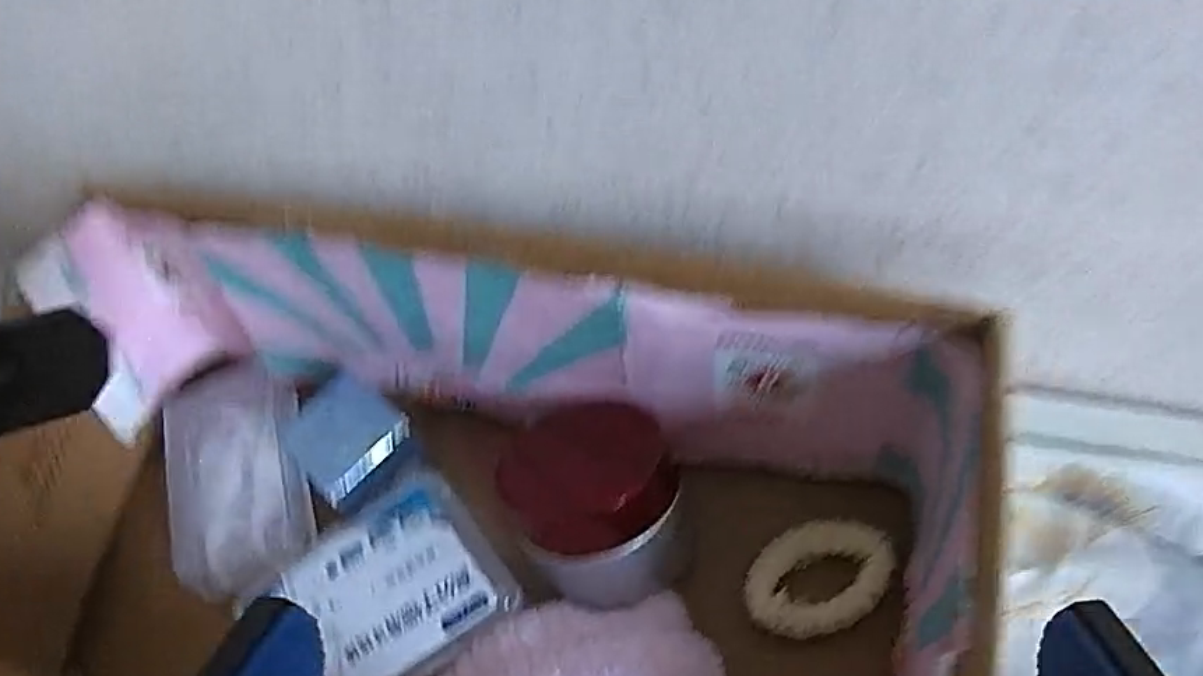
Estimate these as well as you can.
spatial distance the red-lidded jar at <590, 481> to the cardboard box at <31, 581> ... 21cm.
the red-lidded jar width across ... 5cm.
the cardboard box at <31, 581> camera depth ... 24cm.
